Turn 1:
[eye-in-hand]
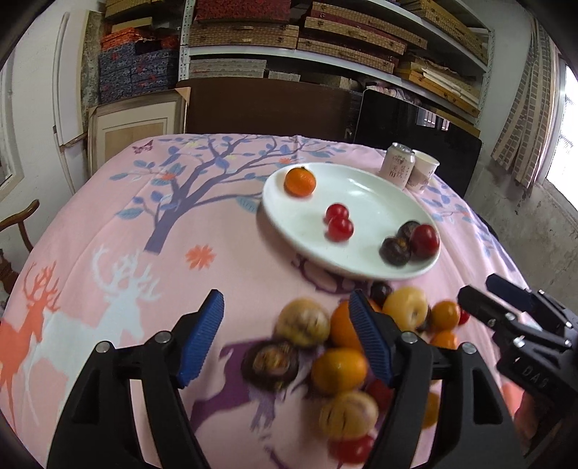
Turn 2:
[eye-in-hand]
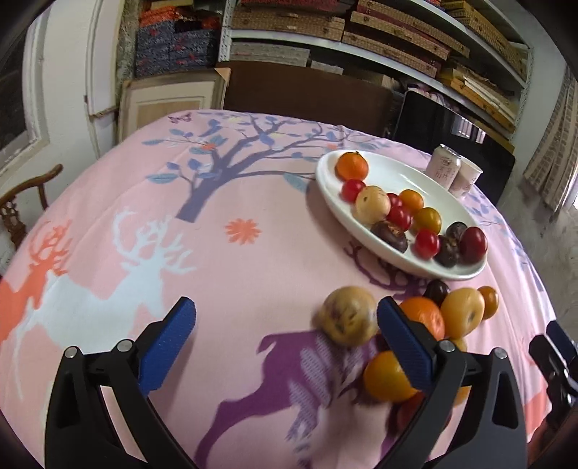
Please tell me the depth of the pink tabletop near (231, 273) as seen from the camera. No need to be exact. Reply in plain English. The camera sees the pink tabletop near (231, 273) at a depth of 173 mm.
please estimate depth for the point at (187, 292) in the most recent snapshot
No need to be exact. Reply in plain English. The distance from the camera to the point at (187, 292) in the most recent snapshot is 153 mm.
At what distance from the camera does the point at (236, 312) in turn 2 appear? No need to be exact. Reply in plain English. The depth of the point at (236, 312) in turn 2 is 150 mm.
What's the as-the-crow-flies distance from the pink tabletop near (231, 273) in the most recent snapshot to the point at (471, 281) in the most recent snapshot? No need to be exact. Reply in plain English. As the crow flies, the pink tabletop near (231, 273) in the most recent snapshot to the point at (471, 281) in the most recent snapshot is 286 mm.
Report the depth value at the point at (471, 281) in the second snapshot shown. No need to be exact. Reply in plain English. The point at (471, 281) in the second snapshot shown appears at a camera distance of 207 mm.
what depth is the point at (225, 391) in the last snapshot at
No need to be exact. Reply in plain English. The camera sees the point at (225, 391) in the last snapshot at a depth of 109 mm.
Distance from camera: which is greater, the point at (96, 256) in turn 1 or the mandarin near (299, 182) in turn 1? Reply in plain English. As for the point at (96, 256) in turn 1 and the mandarin near (299, 182) in turn 1, the farther away is the mandarin near (299, 182) in turn 1.
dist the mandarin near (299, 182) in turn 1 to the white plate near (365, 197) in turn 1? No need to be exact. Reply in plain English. The actual distance between the mandarin near (299, 182) in turn 1 and the white plate near (365, 197) in turn 1 is close to 131 mm.
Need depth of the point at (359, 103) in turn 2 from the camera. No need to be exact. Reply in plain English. The range from the camera to the point at (359, 103) in turn 2 is 916 mm.
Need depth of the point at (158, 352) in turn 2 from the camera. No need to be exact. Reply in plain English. The point at (158, 352) in turn 2 appears at a camera distance of 70 mm.
